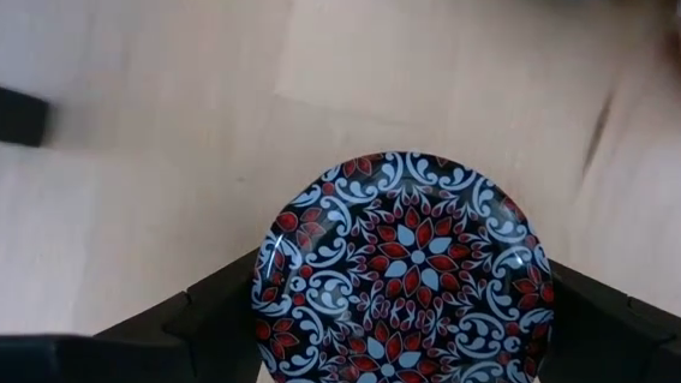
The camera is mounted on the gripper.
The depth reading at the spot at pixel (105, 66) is 12 cm.
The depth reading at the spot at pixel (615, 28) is 11 cm.
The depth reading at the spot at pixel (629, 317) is 6 cm.
